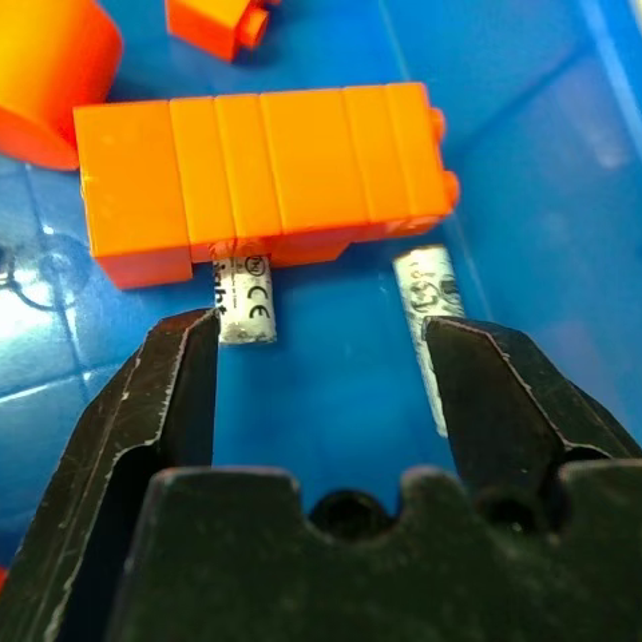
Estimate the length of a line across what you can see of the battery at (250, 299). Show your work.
Real size: about 1.3 cm
Edges: (215, 303), (271, 298)
Size in pixels = sqrt((271 - 215)^2 + (303 - 298)^2) = 56 px
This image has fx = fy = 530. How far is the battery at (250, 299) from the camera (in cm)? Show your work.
Distance from the camera = focal length * real size / size in pixels = 530 * 1.3 / 56 = 12.3 cm
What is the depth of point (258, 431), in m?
0.123
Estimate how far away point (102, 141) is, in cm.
10.0
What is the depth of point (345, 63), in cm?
14.2
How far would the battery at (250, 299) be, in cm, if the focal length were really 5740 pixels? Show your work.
Distance from the camera = focal length * real size / size in pixels = 5740 * 1.3 / 56 = 133.2 cm
